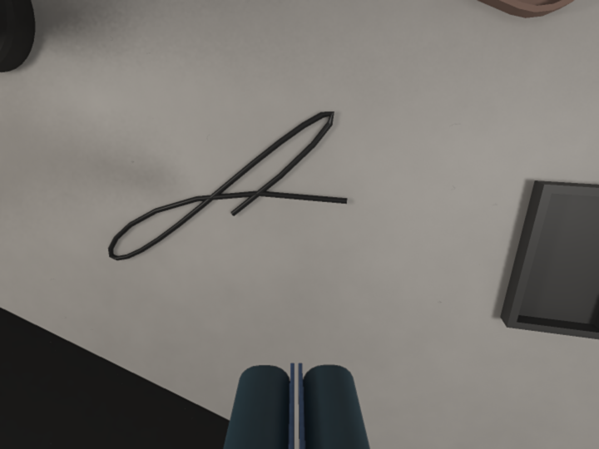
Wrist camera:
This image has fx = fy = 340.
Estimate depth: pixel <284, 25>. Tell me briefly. 23.8 centimeters.
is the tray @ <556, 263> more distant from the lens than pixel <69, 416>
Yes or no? No
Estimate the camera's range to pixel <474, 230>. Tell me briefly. Looks like 25.6 centimeters.
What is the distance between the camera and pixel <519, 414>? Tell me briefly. 29.5 centimeters, roughly.
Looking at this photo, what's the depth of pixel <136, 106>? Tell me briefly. Close to 27.7 centimeters.
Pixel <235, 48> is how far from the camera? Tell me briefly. Approximately 24.9 centimeters.
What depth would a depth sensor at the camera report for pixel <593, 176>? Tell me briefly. Roughly 23.0 centimeters from the viewpoint.
